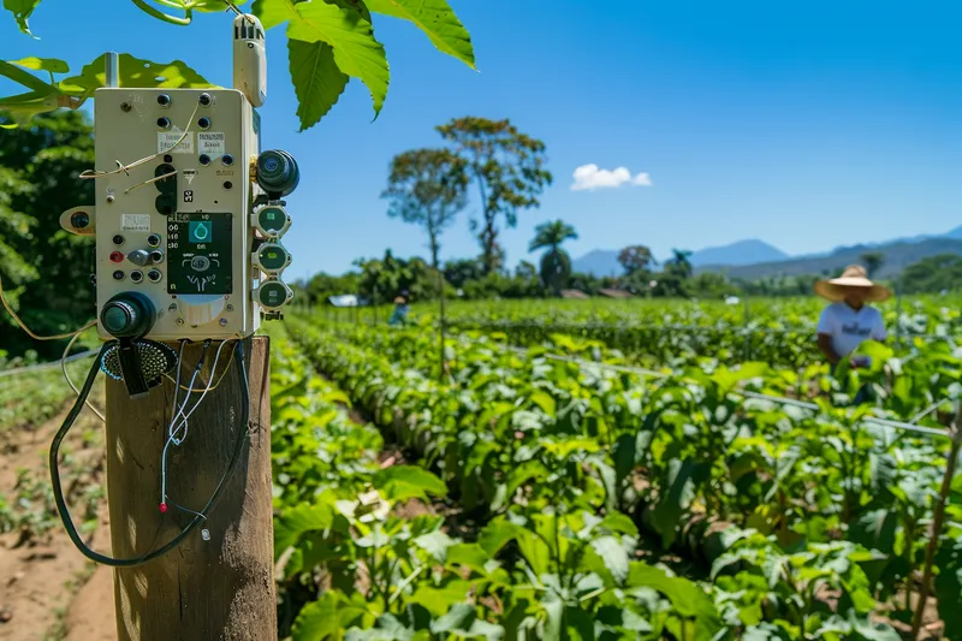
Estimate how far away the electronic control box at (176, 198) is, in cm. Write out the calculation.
Edges: (173, 89), (174, 341)
Actual size ≈ 38.9 cm
Size in the image = √((174 - 173)² + (341 - 89)²) = 252 px
Focal length ≈ 700 px
Distance = focal length × actual size / size in the image = 700 × 38.9 / 252 = 108.1 cm
